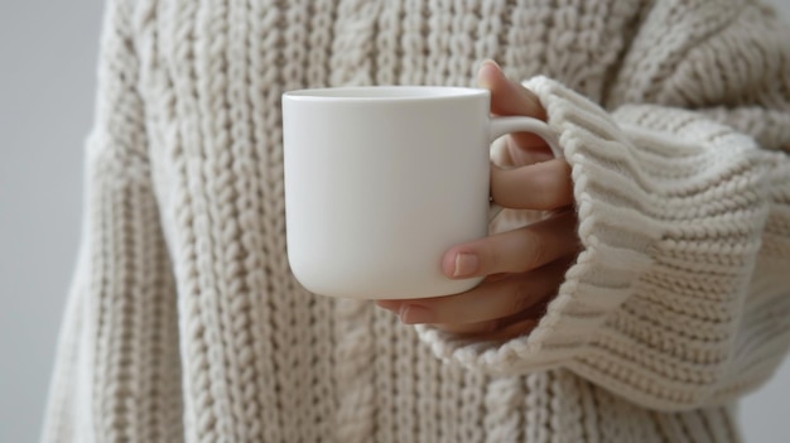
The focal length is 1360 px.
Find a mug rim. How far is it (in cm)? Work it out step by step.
Pixel: (381, 92)
Edge pixels: (283, 95), (487, 92)
Size in the image = √((487 − 283)² + (95 − 92)²) = 204 px
Real size ≈ 8.8 cm
Depth = focal length × real size ÷ size in the image = 1360 × 8.8 ÷ 204 = 58.7 cm
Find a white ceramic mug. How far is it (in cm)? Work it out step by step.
Pixel: (386, 184)
Edge pixels: (290, 265), (490, 99)
Size in the image = √((490 − 290)² + (265 − 99)²) = 260 px
Real size ≈ 10.4 cm
Depth = focal length × real size ÷ size in the image = 1360 × 10.4 ÷ 260 = 54.4 cm
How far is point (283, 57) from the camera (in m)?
0.737
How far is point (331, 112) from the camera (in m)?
0.532
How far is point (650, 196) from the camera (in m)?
0.634
